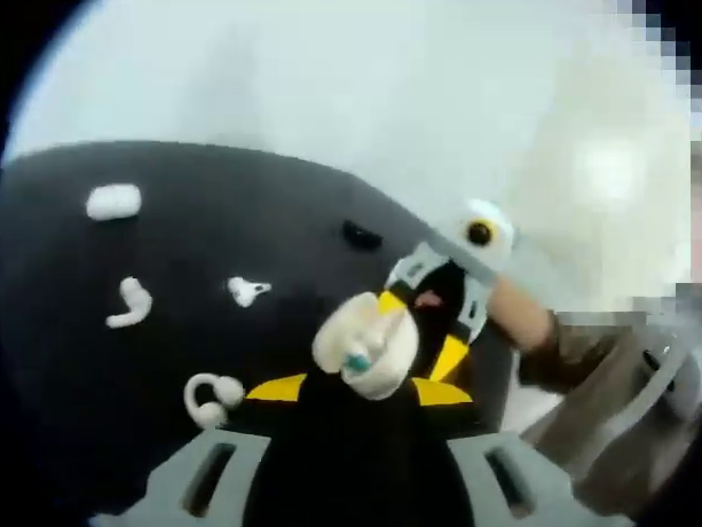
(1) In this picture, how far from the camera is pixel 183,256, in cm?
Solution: 15.2 cm
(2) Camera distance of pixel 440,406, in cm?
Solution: 7.6 cm
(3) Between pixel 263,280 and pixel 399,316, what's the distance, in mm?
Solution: 103 mm
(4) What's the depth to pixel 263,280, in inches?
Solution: 7.0 in
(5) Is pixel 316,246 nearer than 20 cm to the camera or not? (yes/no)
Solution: no
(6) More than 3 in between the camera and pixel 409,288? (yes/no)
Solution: yes
